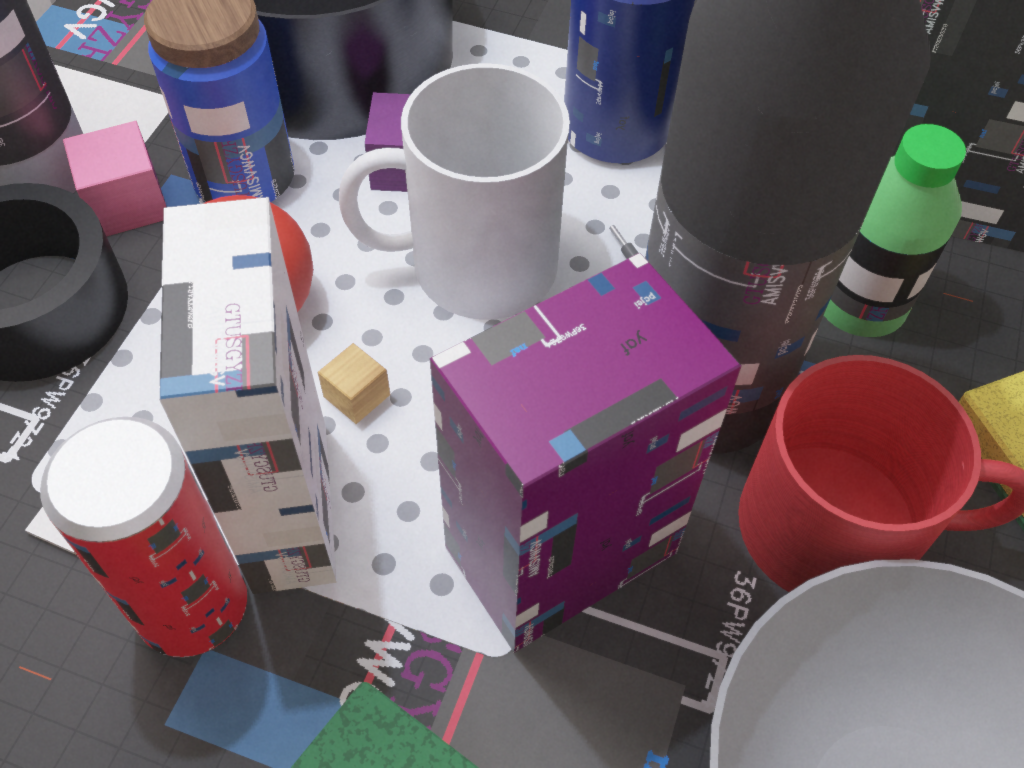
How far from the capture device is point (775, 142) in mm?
384

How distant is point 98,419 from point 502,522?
0.885 feet

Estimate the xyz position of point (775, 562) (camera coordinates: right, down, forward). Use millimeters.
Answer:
(126, 85, 515)

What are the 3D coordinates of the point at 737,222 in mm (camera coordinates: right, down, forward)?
(88, -63, 422)

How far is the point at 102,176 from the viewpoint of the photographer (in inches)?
23.98

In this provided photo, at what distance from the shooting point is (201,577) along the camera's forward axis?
1.474 ft

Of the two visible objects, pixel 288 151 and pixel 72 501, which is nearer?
pixel 72 501

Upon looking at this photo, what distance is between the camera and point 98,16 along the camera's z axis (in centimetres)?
74.9

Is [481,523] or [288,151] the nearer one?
[481,523]

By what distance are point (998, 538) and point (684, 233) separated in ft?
0.792

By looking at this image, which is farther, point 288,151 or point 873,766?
point 288,151

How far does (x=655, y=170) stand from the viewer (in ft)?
2.218

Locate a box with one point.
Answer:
(245, 391)

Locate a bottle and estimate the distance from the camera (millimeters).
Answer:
[901, 234], 539 millimeters

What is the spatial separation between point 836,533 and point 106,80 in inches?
21.49

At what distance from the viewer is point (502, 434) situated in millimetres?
377

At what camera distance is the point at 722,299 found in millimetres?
461

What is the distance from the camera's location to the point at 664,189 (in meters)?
0.454

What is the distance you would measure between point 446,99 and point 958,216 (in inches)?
10.60
